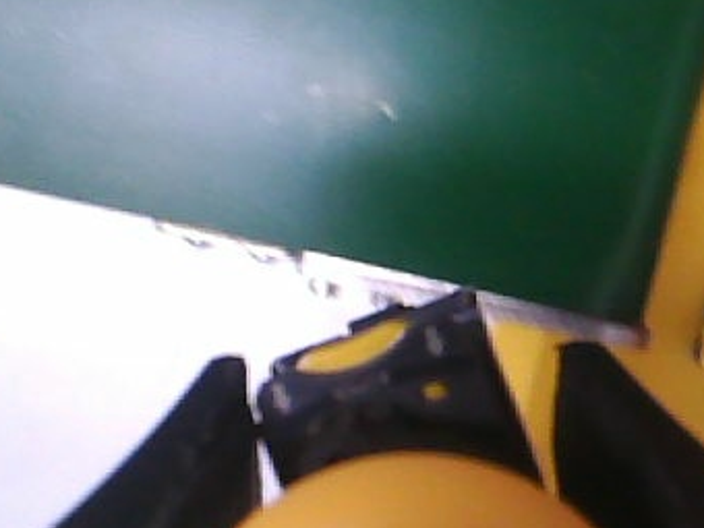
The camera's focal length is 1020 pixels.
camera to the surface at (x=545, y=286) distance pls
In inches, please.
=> I'd say 8.8 inches.
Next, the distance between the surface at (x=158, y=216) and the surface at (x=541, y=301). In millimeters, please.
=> That's roughly 86 millimeters.
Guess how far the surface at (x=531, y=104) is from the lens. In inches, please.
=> Looks like 8.6 inches.
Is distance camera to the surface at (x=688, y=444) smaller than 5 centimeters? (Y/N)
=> N.
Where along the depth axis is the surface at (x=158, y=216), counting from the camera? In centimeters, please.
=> Approximately 22.5 centimeters.
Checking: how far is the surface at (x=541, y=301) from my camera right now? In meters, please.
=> Close to 0.223 meters.
